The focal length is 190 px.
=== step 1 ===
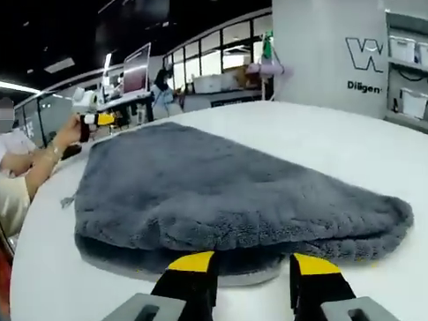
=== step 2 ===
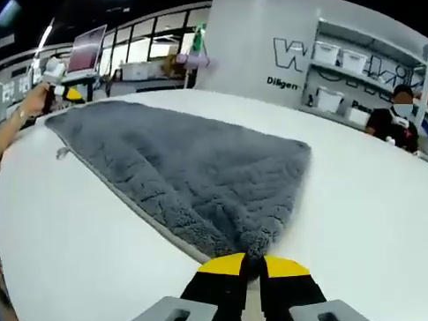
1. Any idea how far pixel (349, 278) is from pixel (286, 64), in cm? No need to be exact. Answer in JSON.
{"estimate_cm": 282}
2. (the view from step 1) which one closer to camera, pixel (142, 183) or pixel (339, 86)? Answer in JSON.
{"estimate": "pixel (142, 183)"}
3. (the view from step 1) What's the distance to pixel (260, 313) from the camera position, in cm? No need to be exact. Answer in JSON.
{"estimate_cm": 8}
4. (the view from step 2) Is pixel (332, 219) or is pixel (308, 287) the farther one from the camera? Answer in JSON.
{"estimate": "pixel (332, 219)"}
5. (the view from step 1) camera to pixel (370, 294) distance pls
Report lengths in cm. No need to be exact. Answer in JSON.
{"estimate_cm": 7}
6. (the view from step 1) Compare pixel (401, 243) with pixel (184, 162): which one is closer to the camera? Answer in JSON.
{"estimate": "pixel (401, 243)"}
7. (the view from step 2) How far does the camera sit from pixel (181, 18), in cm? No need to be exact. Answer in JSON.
{"estimate_cm": 334}
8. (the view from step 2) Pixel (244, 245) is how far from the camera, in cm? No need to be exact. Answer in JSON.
{"estimate_cm": 12}
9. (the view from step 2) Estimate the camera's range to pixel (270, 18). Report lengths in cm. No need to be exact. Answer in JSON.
{"estimate_cm": 212}
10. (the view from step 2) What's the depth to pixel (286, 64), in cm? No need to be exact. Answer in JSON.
{"estimate_cm": 231}
